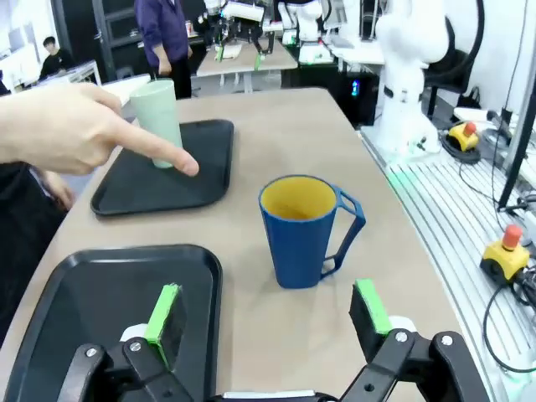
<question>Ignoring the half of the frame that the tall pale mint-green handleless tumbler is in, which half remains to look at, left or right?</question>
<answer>Right.</answer>
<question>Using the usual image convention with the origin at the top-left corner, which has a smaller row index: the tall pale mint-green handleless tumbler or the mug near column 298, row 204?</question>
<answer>The tall pale mint-green handleless tumbler.</answer>
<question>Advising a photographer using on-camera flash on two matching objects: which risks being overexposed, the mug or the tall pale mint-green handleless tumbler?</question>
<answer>The mug.</answer>
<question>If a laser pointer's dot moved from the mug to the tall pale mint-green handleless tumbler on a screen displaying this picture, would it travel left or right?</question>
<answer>Left.</answer>
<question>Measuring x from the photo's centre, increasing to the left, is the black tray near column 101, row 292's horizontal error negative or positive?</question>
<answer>Positive.</answer>
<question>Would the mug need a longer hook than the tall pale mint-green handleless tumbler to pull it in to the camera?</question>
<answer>No.</answer>
